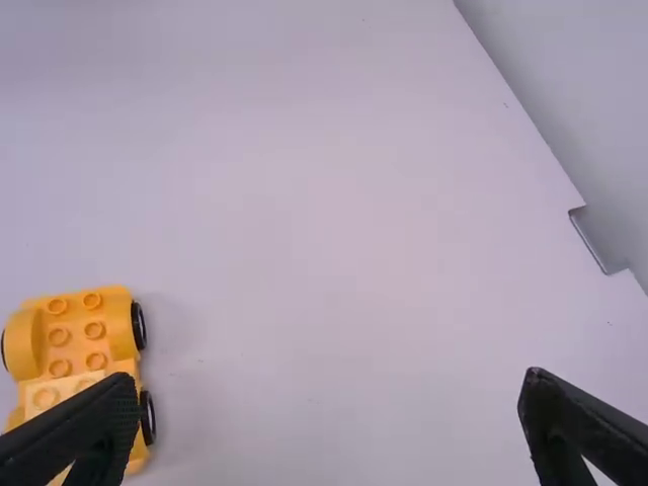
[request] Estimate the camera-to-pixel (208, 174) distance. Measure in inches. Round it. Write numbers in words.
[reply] Eleven inches
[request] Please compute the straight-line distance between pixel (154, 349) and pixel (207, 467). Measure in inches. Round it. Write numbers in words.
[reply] Three inches
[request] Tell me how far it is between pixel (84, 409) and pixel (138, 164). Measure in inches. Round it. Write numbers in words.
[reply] Nine inches
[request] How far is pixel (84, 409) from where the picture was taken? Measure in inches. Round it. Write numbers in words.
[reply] Three inches
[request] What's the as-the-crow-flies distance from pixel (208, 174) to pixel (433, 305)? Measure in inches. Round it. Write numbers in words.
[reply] Seven inches
